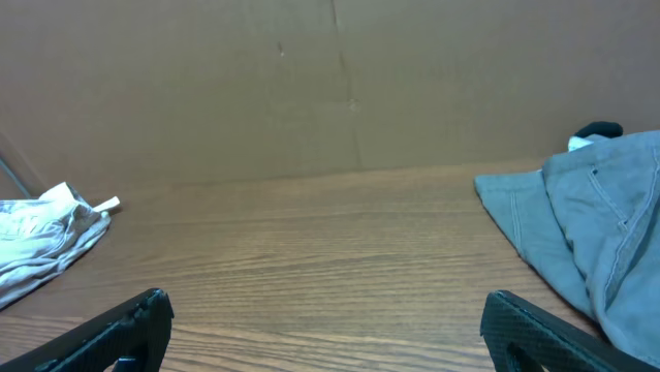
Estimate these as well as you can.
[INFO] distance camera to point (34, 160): 805 millimetres
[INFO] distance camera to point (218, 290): 406 millimetres
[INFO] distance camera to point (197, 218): 592 millimetres
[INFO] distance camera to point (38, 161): 804 millimetres
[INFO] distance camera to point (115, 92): 667 millimetres
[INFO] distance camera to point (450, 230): 432 millimetres
